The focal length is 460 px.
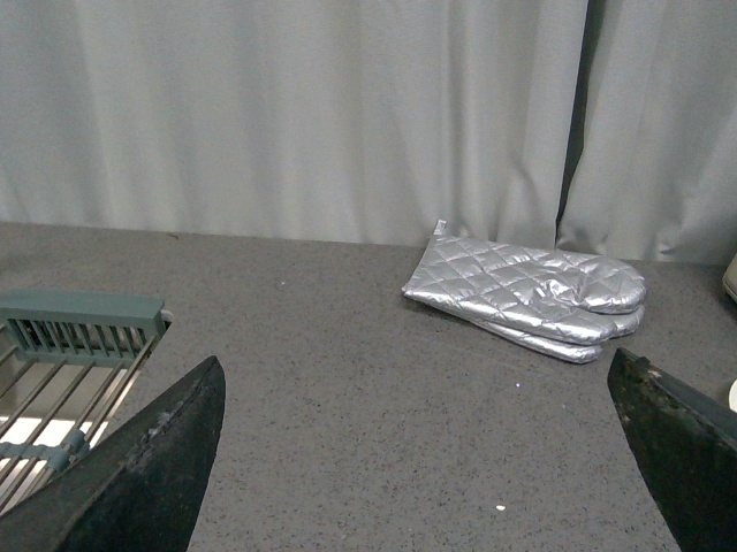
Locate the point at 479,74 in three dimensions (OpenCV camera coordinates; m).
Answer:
(0.129, -0.241, 0.528)

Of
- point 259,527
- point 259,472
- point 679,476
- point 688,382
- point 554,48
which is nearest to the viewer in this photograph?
point 679,476

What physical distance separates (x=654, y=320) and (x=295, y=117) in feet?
1.631

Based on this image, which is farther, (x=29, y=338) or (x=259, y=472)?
(x=29, y=338)

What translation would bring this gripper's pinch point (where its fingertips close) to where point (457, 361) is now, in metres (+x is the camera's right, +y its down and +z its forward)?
(0.081, 0.062, 0.366)

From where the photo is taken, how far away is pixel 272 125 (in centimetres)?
57.7

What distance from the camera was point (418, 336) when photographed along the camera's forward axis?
1.631ft

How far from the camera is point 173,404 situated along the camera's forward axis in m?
0.079

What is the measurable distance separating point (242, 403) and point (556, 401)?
0.954 feet

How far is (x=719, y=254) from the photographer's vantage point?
0.632 metres

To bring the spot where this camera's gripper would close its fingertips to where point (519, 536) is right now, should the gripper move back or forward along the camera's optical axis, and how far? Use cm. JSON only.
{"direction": "forward", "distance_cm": 22.2}

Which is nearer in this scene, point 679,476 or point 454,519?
point 679,476

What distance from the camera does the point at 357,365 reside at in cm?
45.7

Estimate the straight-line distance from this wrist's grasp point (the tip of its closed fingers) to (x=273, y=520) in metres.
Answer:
0.282

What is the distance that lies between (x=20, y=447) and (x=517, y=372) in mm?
464

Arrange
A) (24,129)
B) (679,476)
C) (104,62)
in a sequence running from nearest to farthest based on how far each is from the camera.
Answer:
(679,476), (104,62), (24,129)

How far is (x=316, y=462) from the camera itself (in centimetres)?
36.5

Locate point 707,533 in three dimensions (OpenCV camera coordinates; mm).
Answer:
(55, 41, 74)

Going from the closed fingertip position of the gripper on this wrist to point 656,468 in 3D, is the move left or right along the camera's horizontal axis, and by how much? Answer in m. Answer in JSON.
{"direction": "right", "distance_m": 0.043}

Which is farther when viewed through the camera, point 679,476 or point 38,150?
point 38,150

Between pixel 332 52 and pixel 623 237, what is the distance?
18.18 inches

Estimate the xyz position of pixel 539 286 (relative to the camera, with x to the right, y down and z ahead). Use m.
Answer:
(0.193, 0.005, 0.516)

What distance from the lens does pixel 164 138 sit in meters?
0.595

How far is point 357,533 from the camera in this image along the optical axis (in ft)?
1.056

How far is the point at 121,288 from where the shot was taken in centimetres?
55.5

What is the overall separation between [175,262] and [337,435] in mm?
345

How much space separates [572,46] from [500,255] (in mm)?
243
